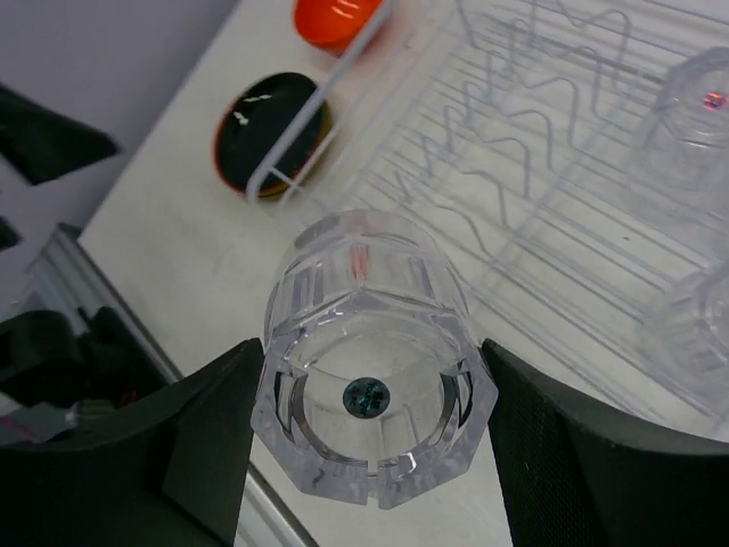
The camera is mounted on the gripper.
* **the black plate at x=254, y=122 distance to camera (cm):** 52.4
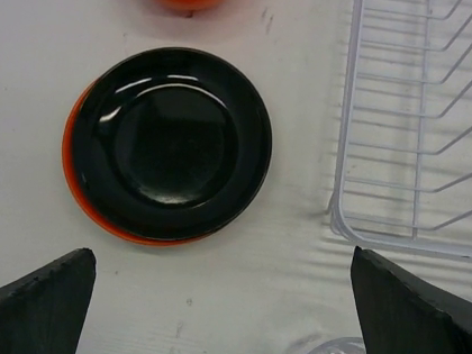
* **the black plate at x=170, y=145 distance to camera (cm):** 34.0
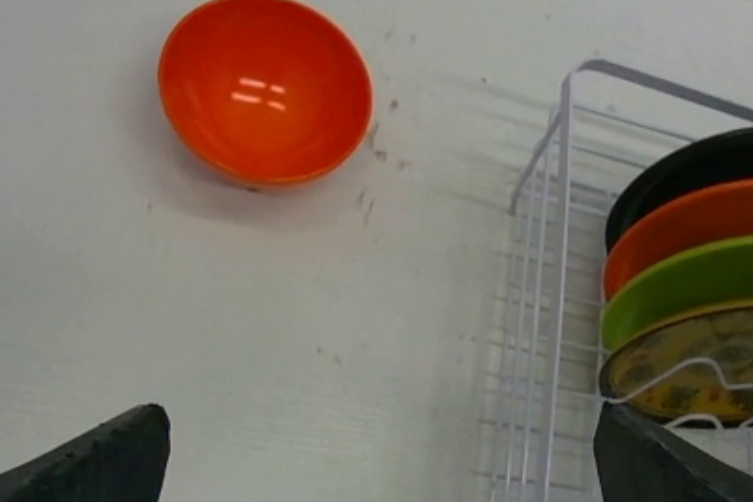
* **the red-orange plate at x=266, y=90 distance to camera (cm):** 41.7
